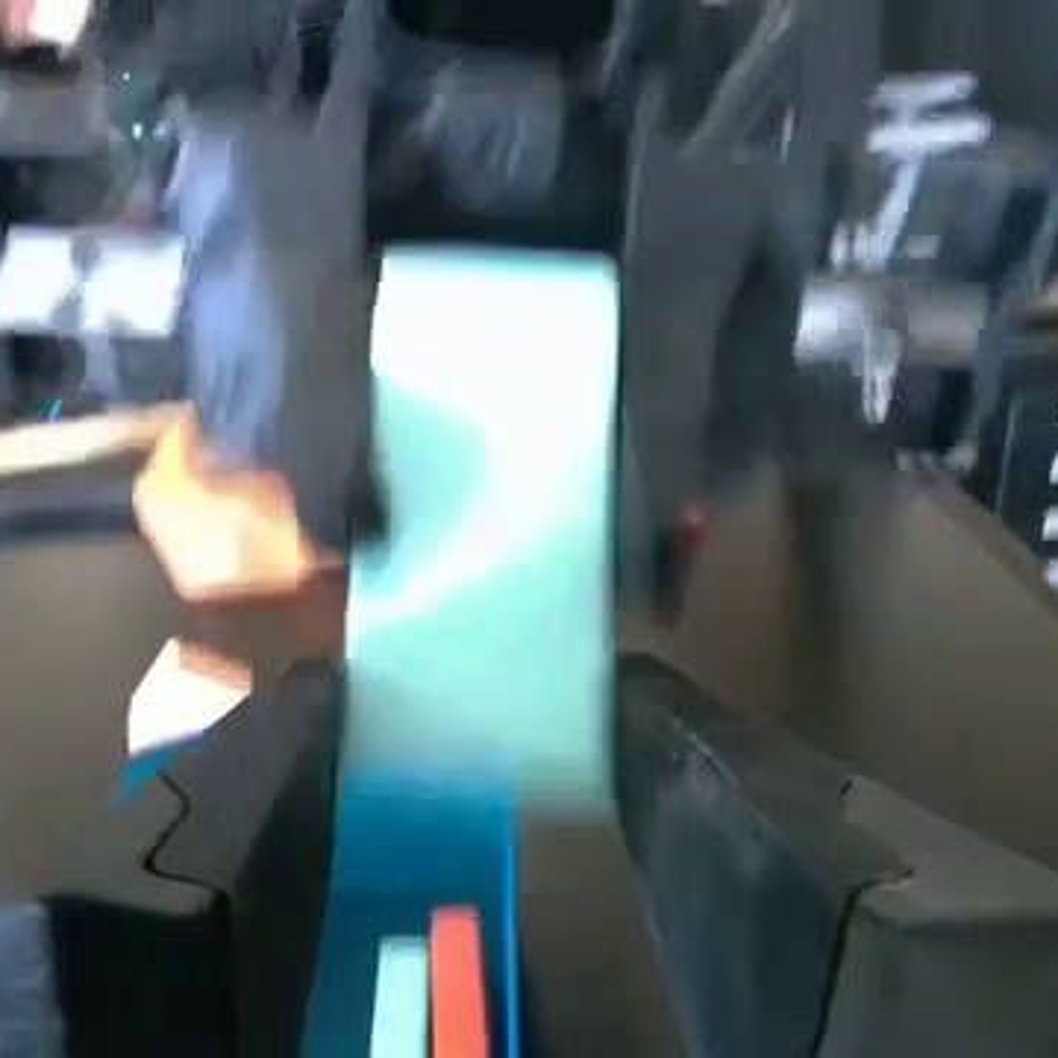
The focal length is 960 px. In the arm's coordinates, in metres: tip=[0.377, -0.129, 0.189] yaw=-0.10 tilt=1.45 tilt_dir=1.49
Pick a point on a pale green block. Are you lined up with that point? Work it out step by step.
Pale green block: pixel (486, 530)
Spot straight below the gripper: (485, 703)
Gap right in the image ~ 0.002 m
Gap up in the image ~ 0.007 m
Image right, in the arm's axes = (cos(yaw), sin(yaw)) = (cos(-0.10), sin(-0.10)) = (0.995, -0.100)
Image up, in the arm's axes = (-sin(yaw), cos(yaw)) = (0.100, 0.995)
Move = gap right * image right + gap up * image up = 0.002 * (0.995, -0.100) + 0.007 * (0.100, 0.995) = (0.003, 0.007) m
Goal = tip + move = (0.377, -0.129) + (0.003, 0.007) = (0.380, -0.122) m
Distance to move = sqrt(0.003**2 + 0.007**2) = 0.008 m
Lined up (within 0.02 m)? 0.008 < 0.02, so yes
